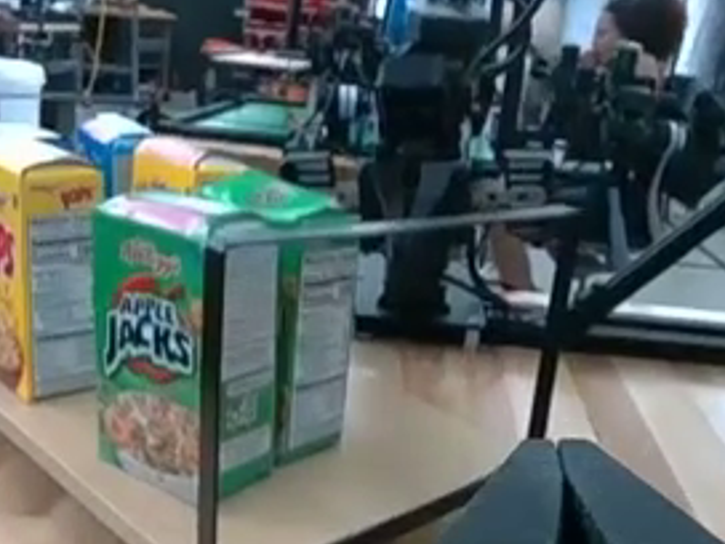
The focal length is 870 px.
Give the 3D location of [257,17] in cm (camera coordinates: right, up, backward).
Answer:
(-53.5, 134.3, -480.0)

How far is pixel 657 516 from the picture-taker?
77 millimetres

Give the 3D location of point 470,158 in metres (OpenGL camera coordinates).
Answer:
(0.075, 0.077, -0.591)

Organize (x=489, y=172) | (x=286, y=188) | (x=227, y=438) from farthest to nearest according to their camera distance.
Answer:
1. (x=489, y=172)
2. (x=286, y=188)
3. (x=227, y=438)

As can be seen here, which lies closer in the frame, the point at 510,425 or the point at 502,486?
the point at 502,486

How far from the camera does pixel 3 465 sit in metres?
0.503

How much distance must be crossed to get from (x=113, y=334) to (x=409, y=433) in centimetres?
16.6

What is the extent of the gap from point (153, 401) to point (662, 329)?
1.810 ft

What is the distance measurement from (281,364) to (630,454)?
28.3 centimetres

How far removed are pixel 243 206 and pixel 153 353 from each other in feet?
0.263

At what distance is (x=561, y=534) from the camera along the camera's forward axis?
0.076 metres

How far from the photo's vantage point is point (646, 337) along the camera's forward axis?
2.503 feet

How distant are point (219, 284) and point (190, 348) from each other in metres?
0.083

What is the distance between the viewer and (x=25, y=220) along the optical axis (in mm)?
450

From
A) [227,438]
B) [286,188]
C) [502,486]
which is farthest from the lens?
[286,188]

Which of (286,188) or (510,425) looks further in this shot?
(510,425)

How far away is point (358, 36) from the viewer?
1.880 m

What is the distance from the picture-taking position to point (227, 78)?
2471 mm

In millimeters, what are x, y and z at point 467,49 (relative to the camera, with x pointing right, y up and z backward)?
(75, 155, -612)

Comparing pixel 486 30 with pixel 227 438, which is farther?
pixel 486 30

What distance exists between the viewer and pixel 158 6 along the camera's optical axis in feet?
16.250

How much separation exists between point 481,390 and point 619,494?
1.924 ft

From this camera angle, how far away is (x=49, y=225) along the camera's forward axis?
457 millimetres
